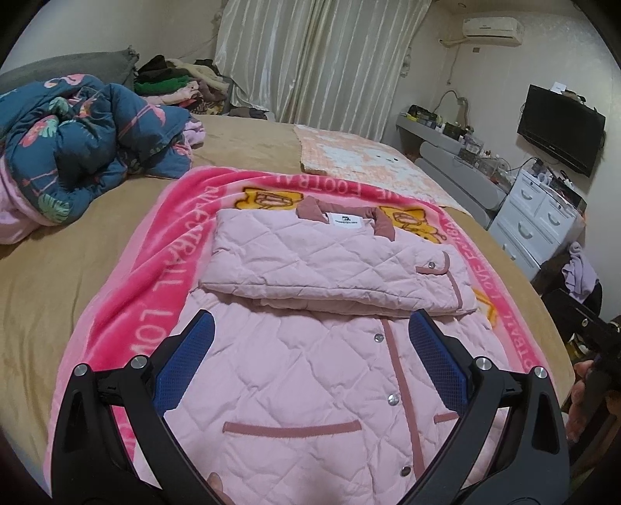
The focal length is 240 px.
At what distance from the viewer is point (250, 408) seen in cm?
20.3

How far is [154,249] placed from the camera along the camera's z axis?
0.396 metres

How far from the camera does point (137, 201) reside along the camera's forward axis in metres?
0.515

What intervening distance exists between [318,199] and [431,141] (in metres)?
2.028

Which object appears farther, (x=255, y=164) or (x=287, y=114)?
(x=287, y=114)

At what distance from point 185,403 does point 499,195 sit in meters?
1.902

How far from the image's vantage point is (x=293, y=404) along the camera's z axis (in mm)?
217

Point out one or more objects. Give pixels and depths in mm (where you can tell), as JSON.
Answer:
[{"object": "pale pink quilted jacket", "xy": [311, 373], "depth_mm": 255}, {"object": "tan bed", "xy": [58, 303]}, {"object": "collar", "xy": [384, 224], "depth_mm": 553}, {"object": "bright pink blanket", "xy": [155, 249], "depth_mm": 396}, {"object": "TV", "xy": [563, 128]}, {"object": "peach mat", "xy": [361, 155], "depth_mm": 1192}]

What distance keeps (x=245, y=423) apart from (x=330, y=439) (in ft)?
0.285

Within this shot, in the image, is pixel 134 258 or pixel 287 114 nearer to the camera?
pixel 134 258

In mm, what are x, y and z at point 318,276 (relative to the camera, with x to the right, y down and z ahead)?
(12, 40, 331)

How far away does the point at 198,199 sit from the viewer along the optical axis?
0.537 m

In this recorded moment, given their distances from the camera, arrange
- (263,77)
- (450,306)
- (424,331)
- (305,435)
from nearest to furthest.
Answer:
(424,331) < (305,435) < (450,306) < (263,77)

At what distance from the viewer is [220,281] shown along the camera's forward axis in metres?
0.311

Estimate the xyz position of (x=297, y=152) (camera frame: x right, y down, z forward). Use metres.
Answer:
(-0.059, -0.428, 1.021)

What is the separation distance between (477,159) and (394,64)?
1.465 m

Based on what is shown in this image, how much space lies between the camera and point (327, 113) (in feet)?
8.026

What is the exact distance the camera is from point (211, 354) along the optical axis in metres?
0.244
